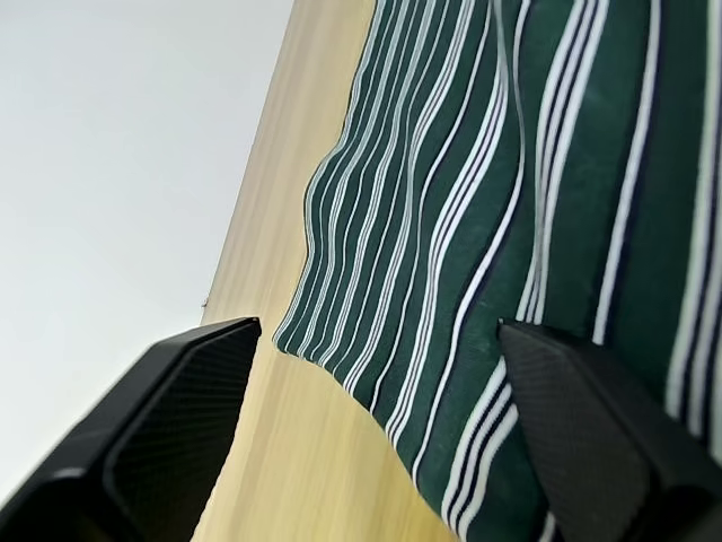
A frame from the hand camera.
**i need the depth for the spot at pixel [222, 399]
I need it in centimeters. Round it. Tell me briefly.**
Close to 8 cm.

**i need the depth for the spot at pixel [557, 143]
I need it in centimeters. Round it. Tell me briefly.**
Close to 9 cm.

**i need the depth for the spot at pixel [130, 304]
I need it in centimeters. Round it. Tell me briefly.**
Close to 60 cm.

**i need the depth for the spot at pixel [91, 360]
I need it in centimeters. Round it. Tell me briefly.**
Close to 57 cm.

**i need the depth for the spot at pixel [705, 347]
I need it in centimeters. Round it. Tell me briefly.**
Close to 6 cm.

